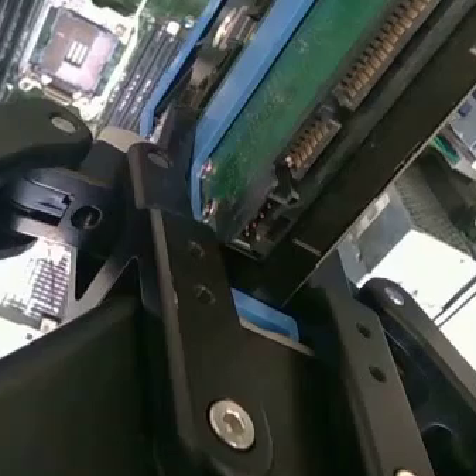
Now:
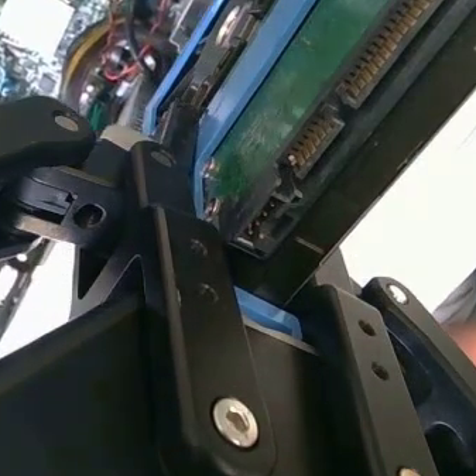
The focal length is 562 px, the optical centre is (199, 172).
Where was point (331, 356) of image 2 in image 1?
on the gripper
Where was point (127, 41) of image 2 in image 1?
hidden
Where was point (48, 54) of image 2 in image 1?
hidden
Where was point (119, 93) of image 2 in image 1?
hidden
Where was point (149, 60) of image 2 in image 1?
hidden
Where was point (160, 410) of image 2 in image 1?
on the gripper
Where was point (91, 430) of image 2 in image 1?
on the gripper
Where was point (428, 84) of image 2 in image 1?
on the gripper
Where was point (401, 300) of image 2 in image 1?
on the gripper
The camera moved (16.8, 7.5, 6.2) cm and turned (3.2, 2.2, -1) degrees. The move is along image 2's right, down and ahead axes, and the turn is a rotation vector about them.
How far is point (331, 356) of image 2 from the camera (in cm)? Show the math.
In image 1: it moves with the camera, so can't triangulate
Estimated depth ≈ 9.3 cm
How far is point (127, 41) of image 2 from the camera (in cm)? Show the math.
In image 1: hidden, so can't triangulate
Estimated depth ≈ 36.5 cm
